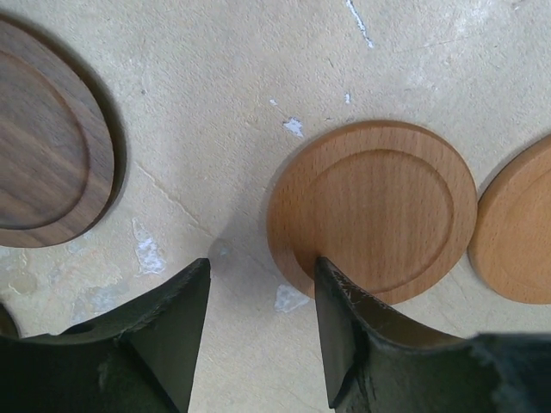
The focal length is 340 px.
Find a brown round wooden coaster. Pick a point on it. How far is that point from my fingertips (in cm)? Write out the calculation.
Where the fingertips would meet: at (261, 265), depth ≈ 14.8 cm
Brown round wooden coaster: at (375, 198), depth ≈ 13.8 cm
Forward = object depth − fingertip depth = 13.8 − 14.8 = -1.0 cm
Right of the fingertips ≈ 4.8 cm
Down from the fingertips ≈ -2.9 cm
Distance = √(forward² + right² + down²) = √((-1.0)² + 4.8² + (-2.9)²) = 5.7 cm
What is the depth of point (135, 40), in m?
0.11
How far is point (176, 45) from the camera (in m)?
0.12
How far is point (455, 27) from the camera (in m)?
0.12
